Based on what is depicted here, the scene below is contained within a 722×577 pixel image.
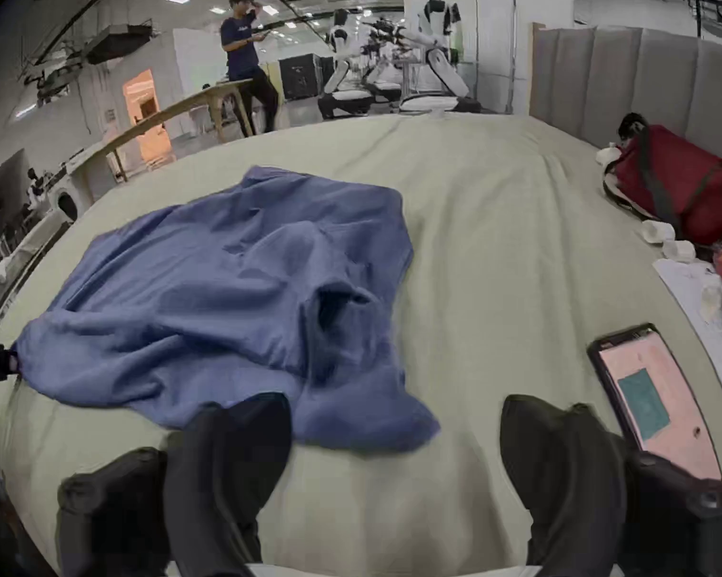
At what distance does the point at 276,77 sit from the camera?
18.598ft

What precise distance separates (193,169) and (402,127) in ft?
1.963

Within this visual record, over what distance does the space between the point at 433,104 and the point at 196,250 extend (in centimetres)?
225.1

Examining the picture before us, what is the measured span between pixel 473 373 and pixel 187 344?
0.639 feet

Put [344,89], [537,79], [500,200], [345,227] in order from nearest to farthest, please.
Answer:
[345,227] < [500,200] < [537,79] < [344,89]

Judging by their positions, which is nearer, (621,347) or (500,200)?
(621,347)

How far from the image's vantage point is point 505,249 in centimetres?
21.4

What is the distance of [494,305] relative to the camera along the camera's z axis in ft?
0.572

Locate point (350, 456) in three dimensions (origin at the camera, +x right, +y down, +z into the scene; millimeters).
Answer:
(-8, 86, 122)

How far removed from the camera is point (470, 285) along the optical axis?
19.1 centimetres

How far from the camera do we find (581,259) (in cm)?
19.0

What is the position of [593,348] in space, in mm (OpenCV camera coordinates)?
(150, 42, 129)

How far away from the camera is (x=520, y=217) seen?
0.246 meters

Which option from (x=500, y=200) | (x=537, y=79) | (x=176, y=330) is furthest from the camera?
(x=537, y=79)

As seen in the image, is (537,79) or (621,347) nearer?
(621,347)

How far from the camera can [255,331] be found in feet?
0.560

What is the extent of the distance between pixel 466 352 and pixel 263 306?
0.139m

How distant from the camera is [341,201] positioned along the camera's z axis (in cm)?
24.7

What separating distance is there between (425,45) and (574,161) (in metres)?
2.018

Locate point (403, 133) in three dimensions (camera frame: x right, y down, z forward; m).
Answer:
(0.088, -0.354, 0.544)

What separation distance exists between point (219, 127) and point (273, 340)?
76.07 inches

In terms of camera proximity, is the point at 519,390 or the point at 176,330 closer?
the point at 519,390

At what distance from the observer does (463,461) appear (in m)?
0.110
